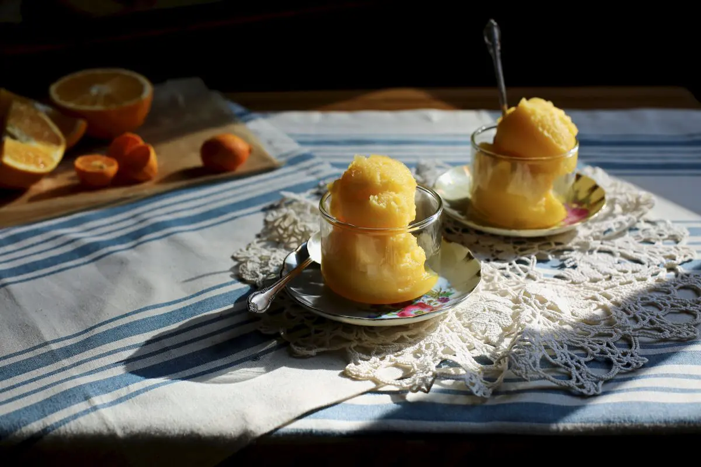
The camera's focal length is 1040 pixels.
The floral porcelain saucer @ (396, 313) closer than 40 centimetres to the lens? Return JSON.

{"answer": false}

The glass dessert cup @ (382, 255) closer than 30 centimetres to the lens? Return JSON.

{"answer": false}

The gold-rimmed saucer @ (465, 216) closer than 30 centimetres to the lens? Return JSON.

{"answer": false}

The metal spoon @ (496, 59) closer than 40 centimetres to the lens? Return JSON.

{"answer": false}

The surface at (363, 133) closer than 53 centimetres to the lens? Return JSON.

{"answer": false}

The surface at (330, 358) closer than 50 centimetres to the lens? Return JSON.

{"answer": false}

